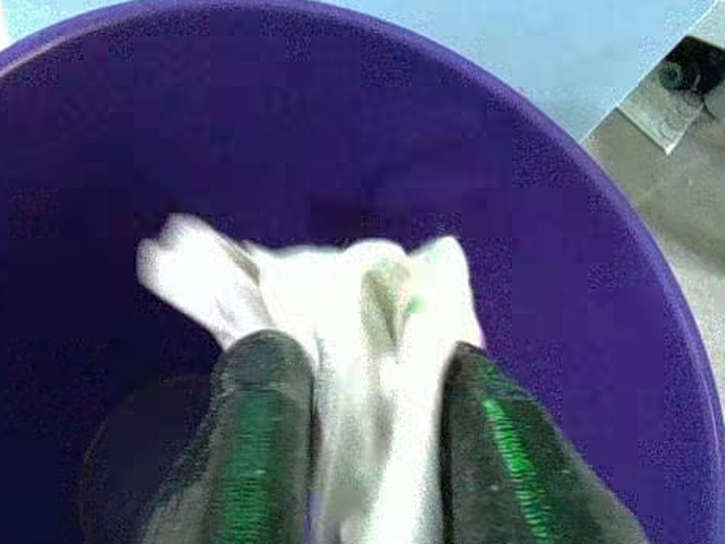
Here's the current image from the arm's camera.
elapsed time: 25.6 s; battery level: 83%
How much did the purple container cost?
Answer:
Can't tell from the photo.
From where this photo was taken, how far away is point (142, 126)?
Answer:
Around 23.5 cm.
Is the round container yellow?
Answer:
No, it isn't.
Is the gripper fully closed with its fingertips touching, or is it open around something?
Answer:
Its fingers are apart, with white material between them.
Can you see whether the crumpled white tissue at (349, 306) or point (360, 71) is farther from the camera?
Answer:
Point (360, 71).
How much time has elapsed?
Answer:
The elapsed time is 25.6 s.
